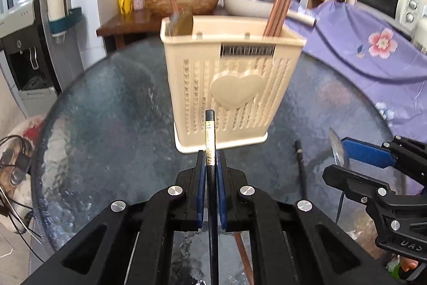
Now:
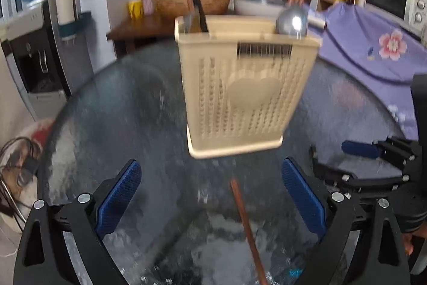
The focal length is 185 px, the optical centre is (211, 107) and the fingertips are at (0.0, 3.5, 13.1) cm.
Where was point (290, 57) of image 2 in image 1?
[273, 56]
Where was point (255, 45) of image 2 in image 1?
[238, 45]
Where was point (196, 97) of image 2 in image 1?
[182, 95]
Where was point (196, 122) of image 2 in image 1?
[182, 118]
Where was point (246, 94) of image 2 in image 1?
[230, 92]
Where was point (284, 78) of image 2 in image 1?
[268, 76]
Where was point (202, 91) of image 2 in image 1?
[187, 89]
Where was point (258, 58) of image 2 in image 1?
[241, 58]
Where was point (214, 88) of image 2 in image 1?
[198, 86]
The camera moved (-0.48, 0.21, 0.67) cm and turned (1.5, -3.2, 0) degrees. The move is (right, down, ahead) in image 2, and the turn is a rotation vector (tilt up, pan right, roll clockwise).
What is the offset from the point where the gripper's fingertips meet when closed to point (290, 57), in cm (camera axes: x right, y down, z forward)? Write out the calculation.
Same point in image 1: (273, 56)
Lens distortion: too large to triangulate
Estimated depth ≈ 15.7 cm
Right of the camera ≈ 7.3 cm
Down from the camera ≈ -4.6 cm
Offset = (right, down, depth) - fingertips = (7.3, -4.6, 15.7) - (0.0, 3.5, 13.1) = (7.3, -8.1, 2.6) cm
Would the fingertips close on that exact spot? no
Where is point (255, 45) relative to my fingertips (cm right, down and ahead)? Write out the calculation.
Same point in image 1: (238, 45)
Lens distortion: small
Corrected for the turn = (238, 45) rotated by (-1.5, 3.2, 0) degrees = (248, 50)
Parallax in x = 248 - 255 = -7 px, too small to triangulate
Estimated depth ≈ 14.5 cm
Right of the camera ≈ 3.6 cm
Down from the camera ≈ -5.1 cm
Offset = (right, down, depth) - fingertips = (3.6, -5.1, 14.5) - (0.0, 3.5, 13.1) = (3.6, -8.6, 1.4) cm
Would the fingertips close on that exact spot? no
